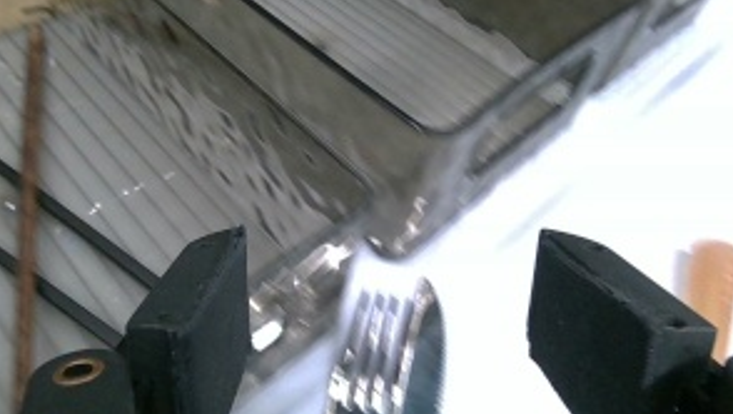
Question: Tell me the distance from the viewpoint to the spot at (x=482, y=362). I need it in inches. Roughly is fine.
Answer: Approximately 8 in.

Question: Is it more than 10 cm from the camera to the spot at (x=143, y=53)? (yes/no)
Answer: Yes

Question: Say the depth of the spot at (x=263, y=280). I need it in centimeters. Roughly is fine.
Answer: The spot at (x=263, y=280) sits about 14 cm away.

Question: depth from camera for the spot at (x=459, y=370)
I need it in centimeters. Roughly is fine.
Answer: Its depth is about 21 cm.

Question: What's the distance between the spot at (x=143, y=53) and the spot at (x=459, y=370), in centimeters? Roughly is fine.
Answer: Roughly 19 cm.

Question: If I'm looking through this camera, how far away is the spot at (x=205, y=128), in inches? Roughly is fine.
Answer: That's 9 in.

